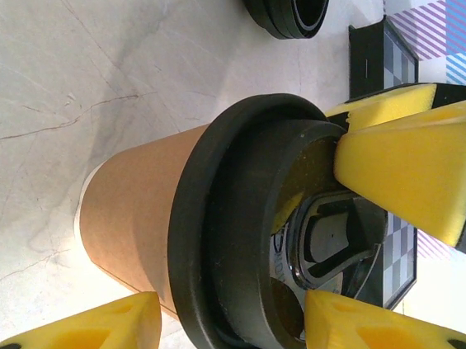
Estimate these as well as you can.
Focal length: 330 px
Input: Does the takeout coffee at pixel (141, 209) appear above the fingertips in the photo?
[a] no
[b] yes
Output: b
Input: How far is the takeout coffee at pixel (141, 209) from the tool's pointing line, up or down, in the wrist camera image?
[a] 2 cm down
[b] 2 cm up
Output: b
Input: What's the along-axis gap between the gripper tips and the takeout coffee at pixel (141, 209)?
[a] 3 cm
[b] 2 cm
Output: b
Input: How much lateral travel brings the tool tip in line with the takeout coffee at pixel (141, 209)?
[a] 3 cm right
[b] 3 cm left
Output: b
